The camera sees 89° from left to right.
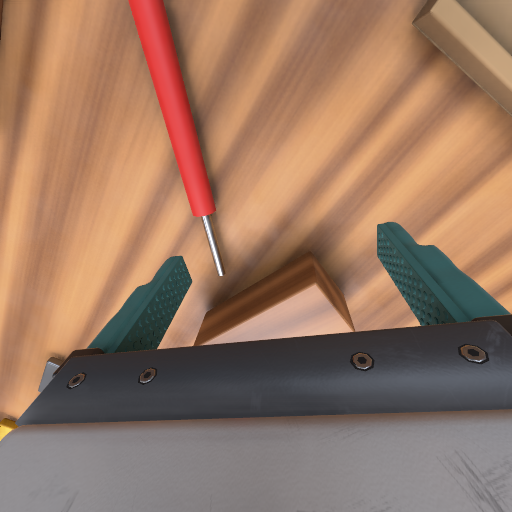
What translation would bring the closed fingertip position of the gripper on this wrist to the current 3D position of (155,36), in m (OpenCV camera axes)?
(-0.070, -0.127, -0.001)

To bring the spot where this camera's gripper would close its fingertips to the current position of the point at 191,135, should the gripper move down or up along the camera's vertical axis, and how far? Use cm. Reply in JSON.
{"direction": "up", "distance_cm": 8.3}

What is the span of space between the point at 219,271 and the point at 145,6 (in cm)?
18.0

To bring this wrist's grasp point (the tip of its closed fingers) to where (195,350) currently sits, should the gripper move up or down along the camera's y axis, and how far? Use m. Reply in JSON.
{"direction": "down", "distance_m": 0.025}

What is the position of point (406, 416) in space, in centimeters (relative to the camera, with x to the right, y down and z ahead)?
(2.5, 2.7, 4.4)

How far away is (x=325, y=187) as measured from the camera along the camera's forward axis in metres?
0.203

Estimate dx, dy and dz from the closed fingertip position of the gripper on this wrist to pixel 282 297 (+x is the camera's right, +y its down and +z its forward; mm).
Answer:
(9, 32, 49)

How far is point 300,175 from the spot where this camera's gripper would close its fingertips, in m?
0.081

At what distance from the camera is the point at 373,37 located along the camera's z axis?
0.516 feet

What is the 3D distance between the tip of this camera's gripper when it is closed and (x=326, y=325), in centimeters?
8.9

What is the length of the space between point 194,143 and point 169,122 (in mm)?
20

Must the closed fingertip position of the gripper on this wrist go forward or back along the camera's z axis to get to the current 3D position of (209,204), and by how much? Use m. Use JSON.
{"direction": "forward", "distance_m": 0.050}

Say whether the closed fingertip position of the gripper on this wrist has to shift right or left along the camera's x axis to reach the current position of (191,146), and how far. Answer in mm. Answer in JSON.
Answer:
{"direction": "left", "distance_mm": 57}

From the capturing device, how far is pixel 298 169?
7.81 inches

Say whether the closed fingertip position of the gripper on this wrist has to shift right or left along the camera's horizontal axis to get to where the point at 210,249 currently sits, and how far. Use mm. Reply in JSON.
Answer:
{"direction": "left", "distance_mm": 51}

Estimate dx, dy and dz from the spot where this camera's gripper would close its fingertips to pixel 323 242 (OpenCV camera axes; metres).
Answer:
(0.047, -0.011, 0.074)

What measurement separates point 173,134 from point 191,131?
12 mm

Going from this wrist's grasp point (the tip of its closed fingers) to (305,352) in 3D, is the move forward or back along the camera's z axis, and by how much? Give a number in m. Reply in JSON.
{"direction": "back", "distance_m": 0.092}

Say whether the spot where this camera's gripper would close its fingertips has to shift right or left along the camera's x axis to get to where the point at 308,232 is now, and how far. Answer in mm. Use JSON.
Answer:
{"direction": "right", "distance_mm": 33}

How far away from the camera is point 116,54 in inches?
6.83
